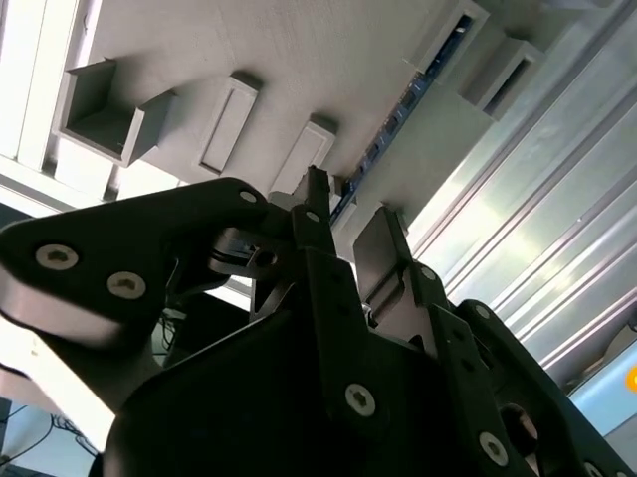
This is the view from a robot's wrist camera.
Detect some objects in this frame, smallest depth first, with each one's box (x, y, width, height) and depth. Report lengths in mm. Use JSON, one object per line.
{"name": "blue metal strip", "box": [330, 15, 143, 210], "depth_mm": 195}
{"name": "gray open box", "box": [56, 60, 117, 107], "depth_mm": 205}
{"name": "aluminum profile", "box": [409, 2, 228, 384], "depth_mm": 259}
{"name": "blue metal strip", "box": [569, 341, 68, 95], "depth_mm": 291}

